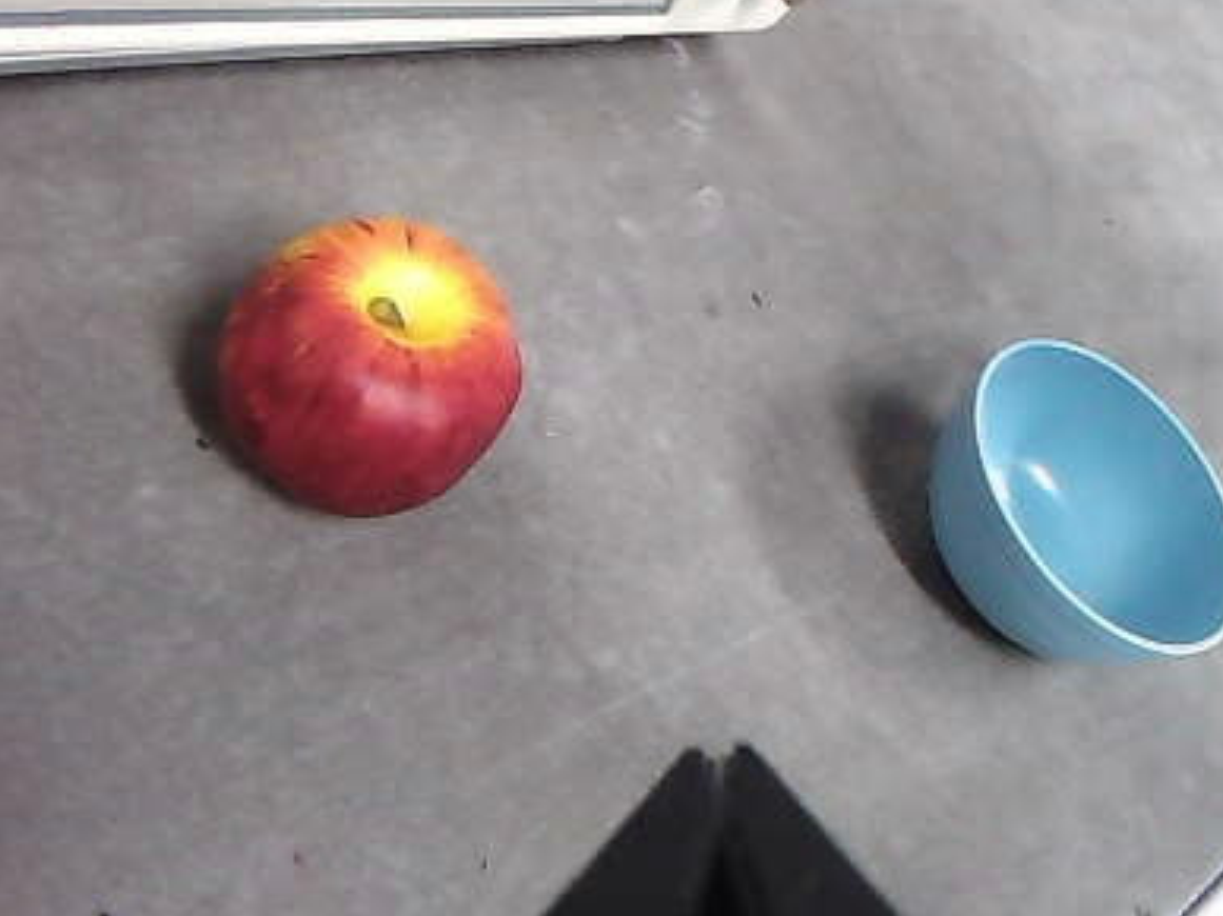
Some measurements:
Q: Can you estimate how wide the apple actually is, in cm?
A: roughly 7.5 cm
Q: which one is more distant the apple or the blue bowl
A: The more distant is the blue bowl.
